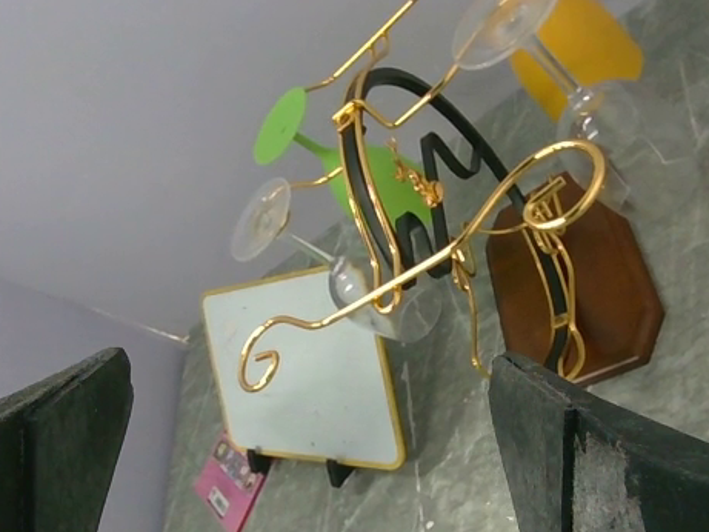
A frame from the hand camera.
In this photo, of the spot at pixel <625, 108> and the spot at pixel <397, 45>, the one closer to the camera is the spot at pixel <625, 108>.
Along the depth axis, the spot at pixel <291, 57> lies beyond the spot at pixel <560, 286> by 142 mm.
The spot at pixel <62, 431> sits 105 mm from the camera.
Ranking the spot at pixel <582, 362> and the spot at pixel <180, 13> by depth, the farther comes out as the spot at pixel <180, 13>.
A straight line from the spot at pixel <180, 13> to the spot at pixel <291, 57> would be 124 mm long.
